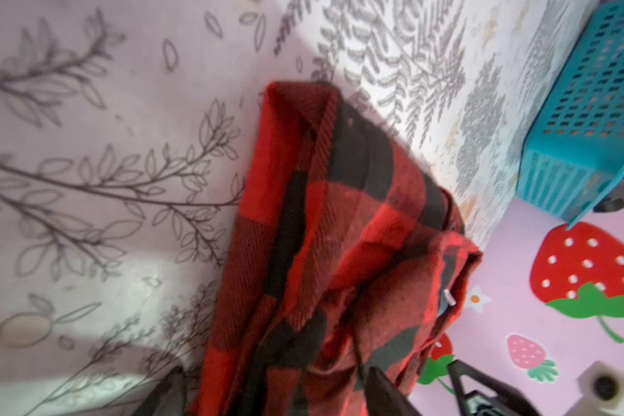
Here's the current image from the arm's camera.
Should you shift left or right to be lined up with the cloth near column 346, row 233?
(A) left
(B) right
B

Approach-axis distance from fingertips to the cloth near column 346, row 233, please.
0.3 in

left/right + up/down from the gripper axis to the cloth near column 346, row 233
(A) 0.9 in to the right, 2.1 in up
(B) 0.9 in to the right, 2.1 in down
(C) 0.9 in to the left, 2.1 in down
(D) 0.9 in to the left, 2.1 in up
A

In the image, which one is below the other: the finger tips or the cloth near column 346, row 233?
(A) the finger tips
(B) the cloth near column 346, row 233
A

